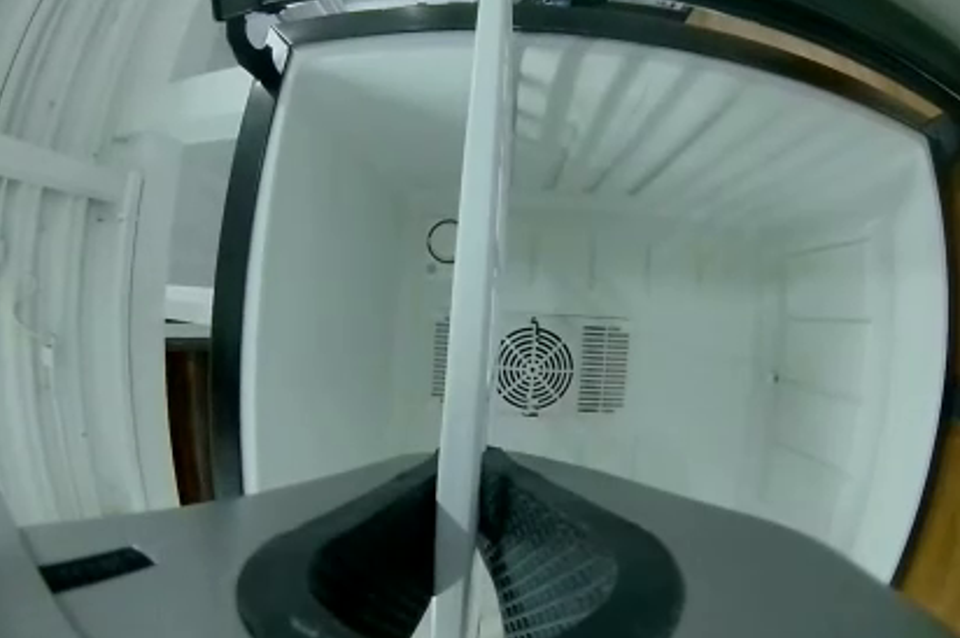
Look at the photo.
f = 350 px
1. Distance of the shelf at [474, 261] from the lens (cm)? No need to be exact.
Around 9 cm.
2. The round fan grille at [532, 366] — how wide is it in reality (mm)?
I'd say 85 mm.
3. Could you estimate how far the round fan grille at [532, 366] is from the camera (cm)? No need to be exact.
Around 34 cm.
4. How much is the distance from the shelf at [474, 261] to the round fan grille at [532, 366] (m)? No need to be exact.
Best guess: 0.27 m.
